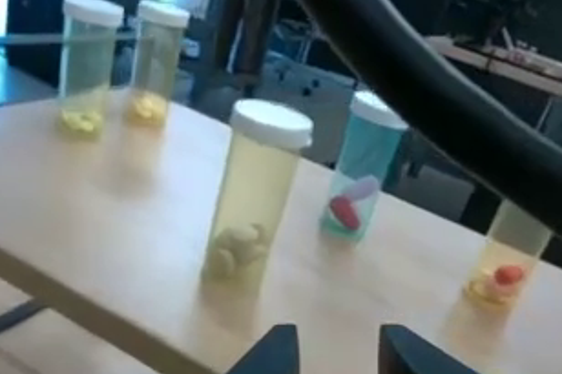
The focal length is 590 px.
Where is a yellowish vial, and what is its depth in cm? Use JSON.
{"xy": [269, 124], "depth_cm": 18.4}
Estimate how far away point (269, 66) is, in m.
4.19
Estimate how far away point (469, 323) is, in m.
0.24
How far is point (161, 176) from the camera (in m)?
0.28
